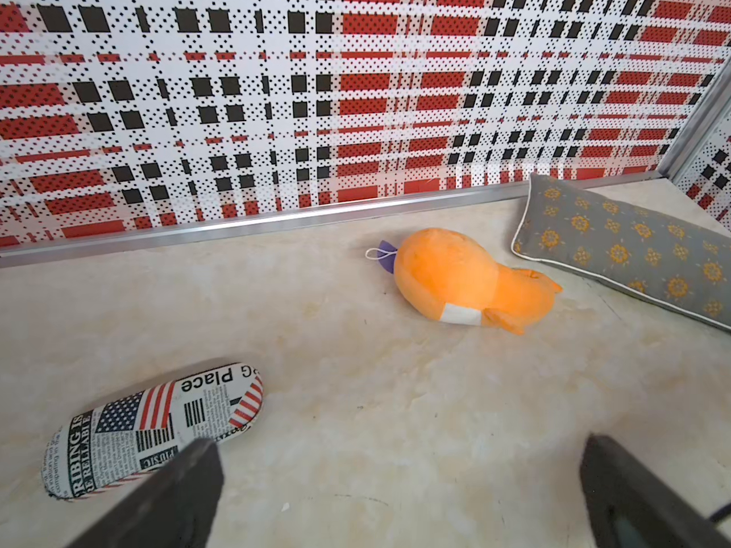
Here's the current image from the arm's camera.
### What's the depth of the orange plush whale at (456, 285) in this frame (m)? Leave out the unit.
0.409

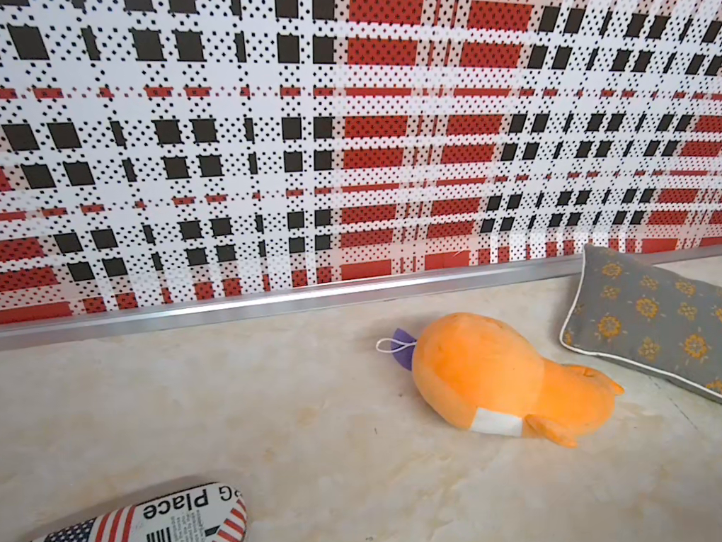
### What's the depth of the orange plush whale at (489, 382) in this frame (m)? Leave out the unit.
0.402

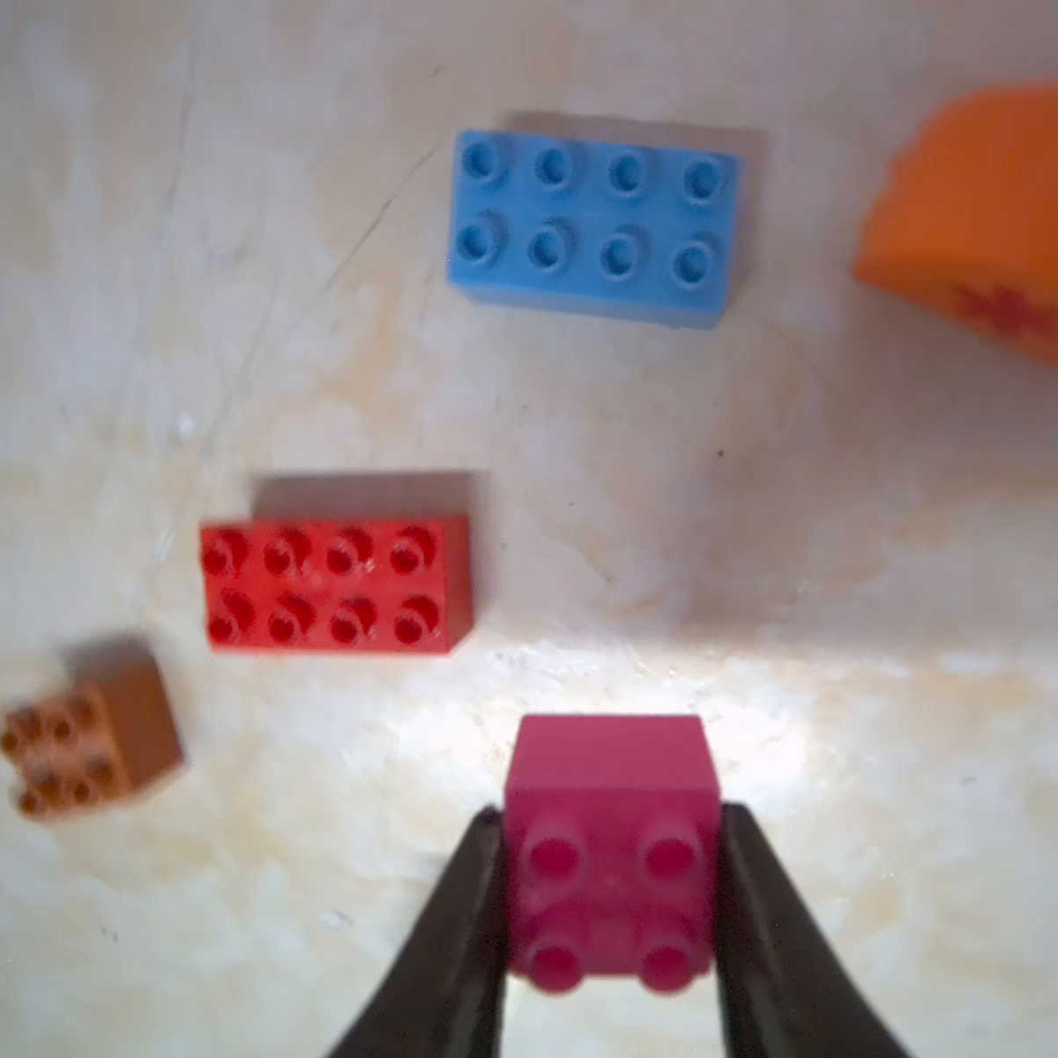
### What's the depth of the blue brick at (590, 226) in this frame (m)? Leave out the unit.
0.139

